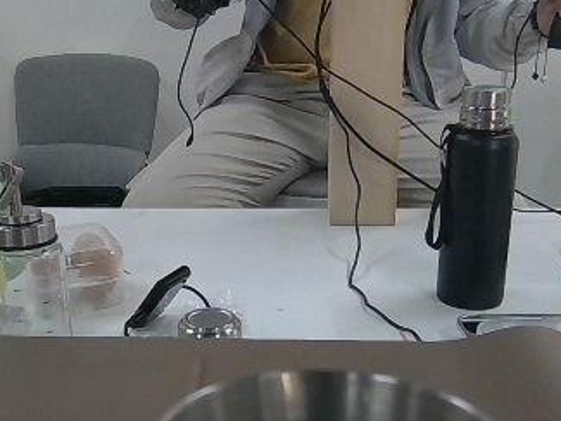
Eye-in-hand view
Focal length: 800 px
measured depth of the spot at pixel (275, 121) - 56.9 in.
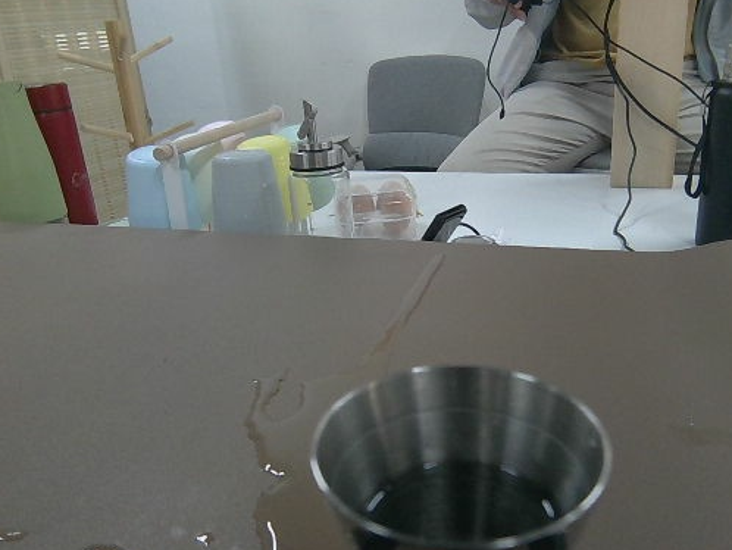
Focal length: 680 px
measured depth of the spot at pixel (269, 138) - 28.9 in.
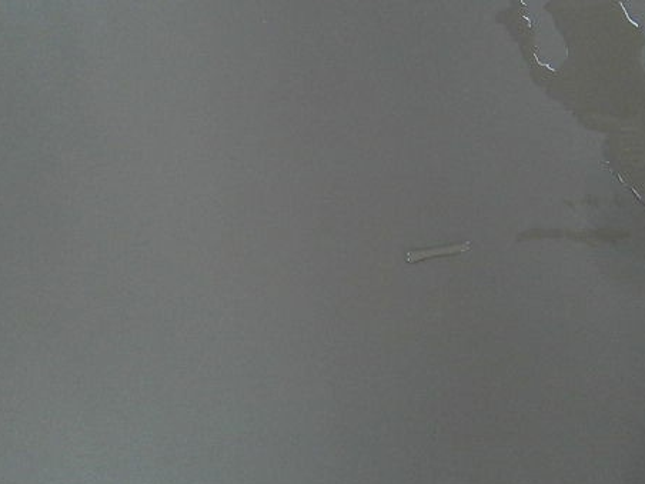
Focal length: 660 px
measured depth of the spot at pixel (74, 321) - 16.8 in.
